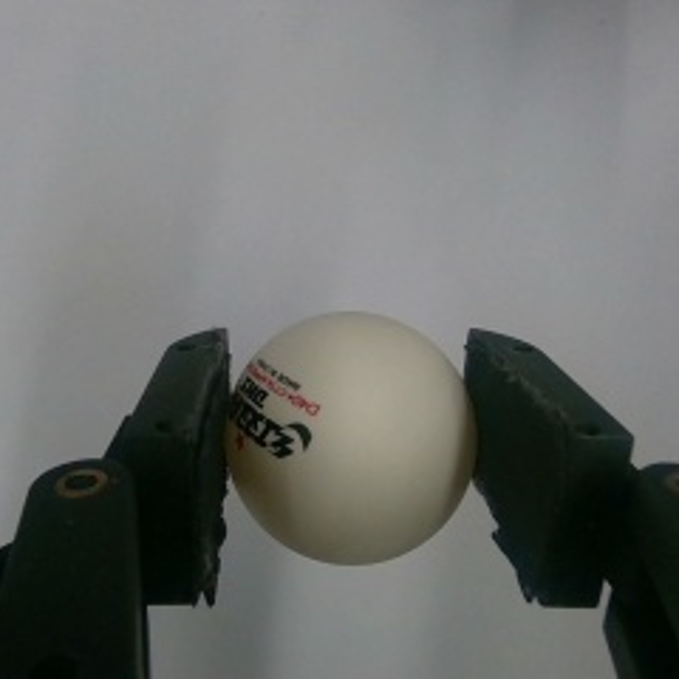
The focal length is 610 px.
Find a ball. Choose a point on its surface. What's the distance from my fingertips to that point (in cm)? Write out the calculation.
Where the fingertips would meet: at (350, 374), depth ≈ 11.2 cm
Ball: at (352, 437), depth ≈ 7.4 cm
Ahead = object depth - fingertip depth = 7.4 - 11.2 = -3.8 cm
Right of the fingertips ≈ -0.3 cm
Down from the fingertips ≈ 0.5 cm
Straight-line distance = √(ahead² + right² + down²) = √((-3.8)² + (-0.3)² + 0.5²) = 3.8 cm
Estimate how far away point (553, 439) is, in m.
0.066
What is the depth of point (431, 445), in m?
0.077
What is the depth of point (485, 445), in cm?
8.2
